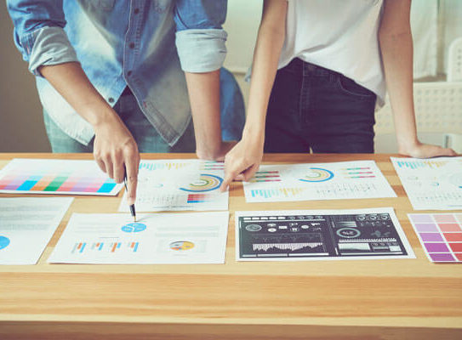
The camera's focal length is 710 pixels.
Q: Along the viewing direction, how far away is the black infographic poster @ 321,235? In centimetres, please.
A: It's roughly 134.8 cm from the lens.
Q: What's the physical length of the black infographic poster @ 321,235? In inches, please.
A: That's around 12.5 in.
